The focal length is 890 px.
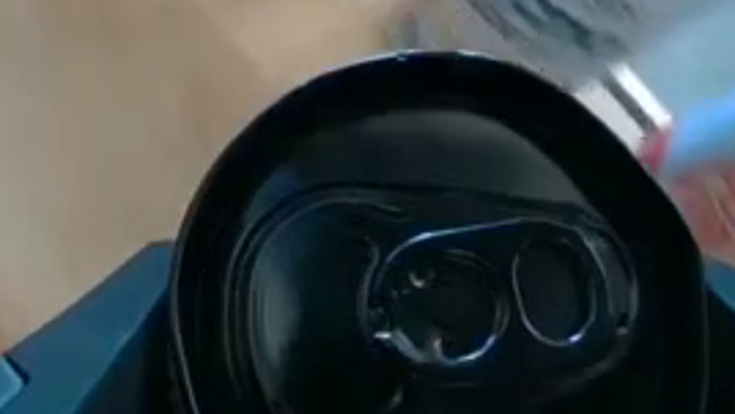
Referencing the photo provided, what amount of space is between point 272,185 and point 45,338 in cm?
2.8

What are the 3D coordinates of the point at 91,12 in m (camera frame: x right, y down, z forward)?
(-0.083, -0.059, 0.263)

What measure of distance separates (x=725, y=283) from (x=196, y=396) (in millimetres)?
55

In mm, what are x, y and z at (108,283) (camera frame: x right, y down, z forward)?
(-26, 8, 92)

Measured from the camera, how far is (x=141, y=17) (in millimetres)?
267

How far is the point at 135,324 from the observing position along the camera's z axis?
3.22 inches

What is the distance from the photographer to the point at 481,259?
94 millimetres

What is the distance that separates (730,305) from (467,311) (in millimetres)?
25

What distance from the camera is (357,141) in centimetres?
9.8

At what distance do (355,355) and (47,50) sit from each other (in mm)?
198

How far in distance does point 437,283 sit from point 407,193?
0.010 meters

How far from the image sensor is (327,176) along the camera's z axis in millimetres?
96

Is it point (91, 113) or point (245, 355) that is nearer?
point (245, 355)

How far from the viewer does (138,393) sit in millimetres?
81

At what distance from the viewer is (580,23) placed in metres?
0.202

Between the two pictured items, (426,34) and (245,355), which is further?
(426,34)

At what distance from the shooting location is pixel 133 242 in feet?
0.831

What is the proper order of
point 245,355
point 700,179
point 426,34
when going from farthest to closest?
point 426,34 → point 700,179 → point 245,355

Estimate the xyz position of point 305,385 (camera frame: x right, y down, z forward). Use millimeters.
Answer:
(-6, 18, 92)

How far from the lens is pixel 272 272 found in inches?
3.67

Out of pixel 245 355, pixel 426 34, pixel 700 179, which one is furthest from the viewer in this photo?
pixel 426 34

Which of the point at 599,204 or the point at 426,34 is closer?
the point at 599,204
